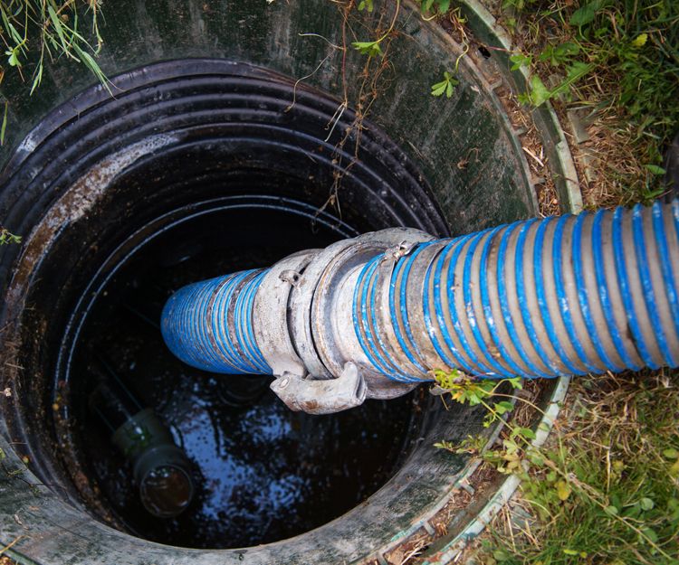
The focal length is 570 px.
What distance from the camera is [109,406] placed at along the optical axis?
13.6 feet

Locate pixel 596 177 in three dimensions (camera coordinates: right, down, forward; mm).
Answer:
(975, -399, 2164)

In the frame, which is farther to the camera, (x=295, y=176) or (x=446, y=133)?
(x=295, y=176)

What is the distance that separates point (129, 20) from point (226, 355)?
180cm

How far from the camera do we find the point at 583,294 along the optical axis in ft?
4.62

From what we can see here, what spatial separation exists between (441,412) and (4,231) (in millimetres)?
2389

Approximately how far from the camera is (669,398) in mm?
1902

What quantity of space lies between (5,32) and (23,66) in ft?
0.61

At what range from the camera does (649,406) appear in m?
1.95

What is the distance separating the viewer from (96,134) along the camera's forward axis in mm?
3285

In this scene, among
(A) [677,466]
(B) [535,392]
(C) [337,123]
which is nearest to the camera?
(A) [677,466]

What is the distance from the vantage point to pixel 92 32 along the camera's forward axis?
2957 millimetres

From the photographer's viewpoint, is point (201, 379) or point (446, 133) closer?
point (446, 133)

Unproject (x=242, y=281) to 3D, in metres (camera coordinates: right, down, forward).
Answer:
(-0.49, 0.00, 2.89)

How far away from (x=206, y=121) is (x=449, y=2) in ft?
5.46

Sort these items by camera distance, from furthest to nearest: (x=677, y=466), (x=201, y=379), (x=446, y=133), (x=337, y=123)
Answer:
(x=201, y=379)
(x=337, y=123)
(x=446, y=133)
(x=677, y=466)

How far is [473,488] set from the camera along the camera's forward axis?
206cm

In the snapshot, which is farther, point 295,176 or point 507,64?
point 295,176

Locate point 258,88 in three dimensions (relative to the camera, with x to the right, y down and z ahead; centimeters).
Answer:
(-47, -112, 328)

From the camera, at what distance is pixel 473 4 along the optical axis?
2338 mm

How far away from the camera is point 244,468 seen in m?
4.36

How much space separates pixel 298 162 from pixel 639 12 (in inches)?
80.8

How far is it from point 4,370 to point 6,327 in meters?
0.25
